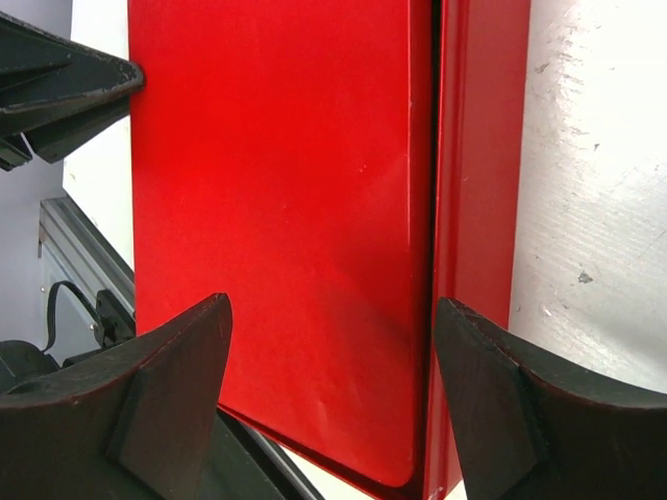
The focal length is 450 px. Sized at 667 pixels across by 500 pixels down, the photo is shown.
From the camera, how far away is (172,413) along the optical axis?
97mm

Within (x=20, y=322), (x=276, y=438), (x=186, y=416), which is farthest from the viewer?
(x=20, y=322)

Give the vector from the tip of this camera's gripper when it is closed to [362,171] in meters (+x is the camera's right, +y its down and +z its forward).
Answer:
(0.011, -0.046, 0.011)

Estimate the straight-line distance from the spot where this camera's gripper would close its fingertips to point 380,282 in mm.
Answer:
22

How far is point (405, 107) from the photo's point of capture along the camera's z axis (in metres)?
0.146

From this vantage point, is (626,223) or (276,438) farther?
(276,438)

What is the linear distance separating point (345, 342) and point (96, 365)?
10.0 cm

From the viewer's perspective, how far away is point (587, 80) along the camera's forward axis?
0.559 ft

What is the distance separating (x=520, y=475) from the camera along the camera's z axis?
7.8cm

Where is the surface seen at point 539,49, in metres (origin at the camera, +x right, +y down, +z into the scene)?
(0.083, -0.081, 0.180)

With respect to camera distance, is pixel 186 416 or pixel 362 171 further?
pixel 362 171

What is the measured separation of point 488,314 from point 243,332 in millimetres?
112

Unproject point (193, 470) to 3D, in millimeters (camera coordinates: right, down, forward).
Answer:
(-34, 54, 111)

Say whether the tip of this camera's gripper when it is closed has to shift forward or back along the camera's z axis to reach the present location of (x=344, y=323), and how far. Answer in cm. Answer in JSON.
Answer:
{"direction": "forward", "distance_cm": 2.4}

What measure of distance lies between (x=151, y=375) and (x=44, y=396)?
0.069ft

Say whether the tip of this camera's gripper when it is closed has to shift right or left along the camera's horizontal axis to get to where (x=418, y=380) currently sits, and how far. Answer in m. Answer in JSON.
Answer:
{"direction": "right", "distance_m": 0.030}

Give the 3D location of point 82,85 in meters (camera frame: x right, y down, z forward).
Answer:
(-0.135, -0.089, 0.244)

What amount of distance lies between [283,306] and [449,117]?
103 millimetres

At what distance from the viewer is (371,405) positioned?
0.171 meters

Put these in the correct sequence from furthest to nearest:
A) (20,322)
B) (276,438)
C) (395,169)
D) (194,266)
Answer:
1. (20,322)
2. (194,266)
3. (276,438)
4. (395,169)

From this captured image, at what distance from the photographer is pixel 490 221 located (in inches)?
6.77

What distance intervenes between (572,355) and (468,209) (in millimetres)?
85

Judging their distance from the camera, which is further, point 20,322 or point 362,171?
point 20,322

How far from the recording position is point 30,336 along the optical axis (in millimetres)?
684

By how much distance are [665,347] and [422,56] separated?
0.454 feet

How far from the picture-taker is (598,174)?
17.2cm

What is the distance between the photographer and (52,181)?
1.948ft
